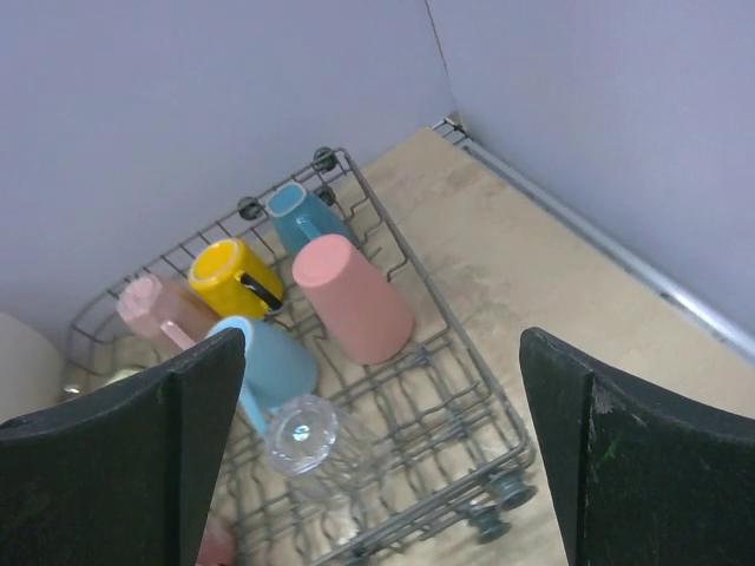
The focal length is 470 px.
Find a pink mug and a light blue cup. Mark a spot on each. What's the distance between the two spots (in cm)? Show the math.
Pink mug: pixel (360, 307), depth ≈ 43.3 cm
Light blue cup: pixel (302, 218), depth ≈ 52.8 cm
Gap in the image plane ≈ 12.0 cm
Depth gap = 52.8 - 43.3 = 9.5 cm
Straight-line distance = √(gap in the image plane² + depth gap²) = √(12.0² + 9.5²) = 15.3 cm
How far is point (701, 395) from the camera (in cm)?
36.6
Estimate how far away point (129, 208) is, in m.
0.59
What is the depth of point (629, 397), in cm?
8.8
